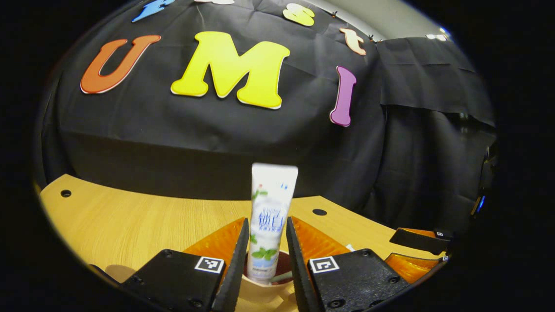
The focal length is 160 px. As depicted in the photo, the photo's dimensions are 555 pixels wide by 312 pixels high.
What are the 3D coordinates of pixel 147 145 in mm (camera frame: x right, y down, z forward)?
(-355, -32, 319)

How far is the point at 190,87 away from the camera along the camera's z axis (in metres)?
0.36

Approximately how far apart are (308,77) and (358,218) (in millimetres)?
641

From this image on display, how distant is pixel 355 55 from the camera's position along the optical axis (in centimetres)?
62.0

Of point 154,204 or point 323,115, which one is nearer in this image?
point 154,204

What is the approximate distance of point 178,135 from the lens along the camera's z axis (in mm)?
367

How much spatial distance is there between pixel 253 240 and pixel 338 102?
0.62 meters

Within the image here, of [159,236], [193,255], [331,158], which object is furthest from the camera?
[331,158]

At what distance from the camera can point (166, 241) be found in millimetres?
203

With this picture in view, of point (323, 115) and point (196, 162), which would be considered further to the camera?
point (323, 115)

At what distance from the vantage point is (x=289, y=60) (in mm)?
480

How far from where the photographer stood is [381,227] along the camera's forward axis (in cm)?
42.7

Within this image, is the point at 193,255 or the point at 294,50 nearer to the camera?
the point at 193,255

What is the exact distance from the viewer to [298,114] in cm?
52.5

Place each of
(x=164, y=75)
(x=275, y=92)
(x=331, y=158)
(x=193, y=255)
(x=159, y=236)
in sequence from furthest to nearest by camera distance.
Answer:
(x=331, y=158)
(x=275, y=92)
(x=164, y=75)
(x=159, y=236)
(x=193, y=255)

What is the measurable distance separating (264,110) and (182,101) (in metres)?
0.26

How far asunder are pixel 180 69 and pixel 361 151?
0.85 metres

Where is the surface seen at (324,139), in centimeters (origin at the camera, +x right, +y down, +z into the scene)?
(18.5, -7.4, 59.3)

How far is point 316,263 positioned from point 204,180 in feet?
1.47

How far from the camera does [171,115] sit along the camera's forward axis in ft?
1.14

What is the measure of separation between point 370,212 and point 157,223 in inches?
39.59

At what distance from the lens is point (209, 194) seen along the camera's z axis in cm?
45.3

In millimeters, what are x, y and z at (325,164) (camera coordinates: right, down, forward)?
(197, 39, 620)
